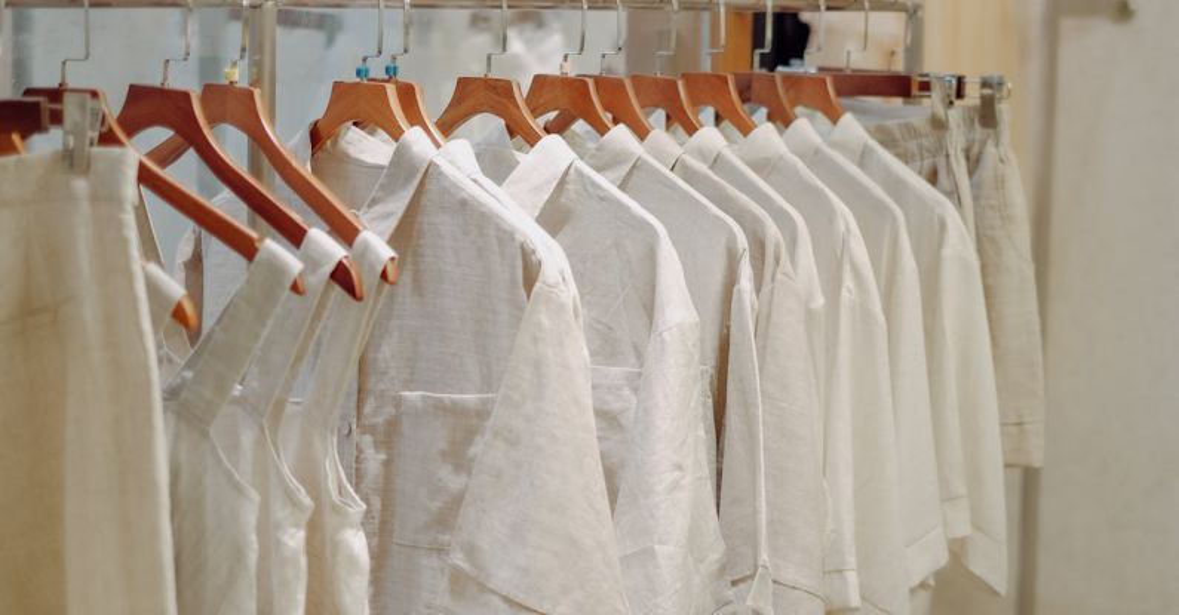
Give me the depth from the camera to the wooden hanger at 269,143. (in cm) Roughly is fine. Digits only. 216
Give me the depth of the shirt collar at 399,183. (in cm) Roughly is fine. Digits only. 222
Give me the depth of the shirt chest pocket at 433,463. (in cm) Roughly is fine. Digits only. 224
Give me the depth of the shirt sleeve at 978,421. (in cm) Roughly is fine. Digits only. 291
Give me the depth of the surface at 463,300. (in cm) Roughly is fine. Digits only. 224
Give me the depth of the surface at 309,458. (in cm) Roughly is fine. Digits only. 207
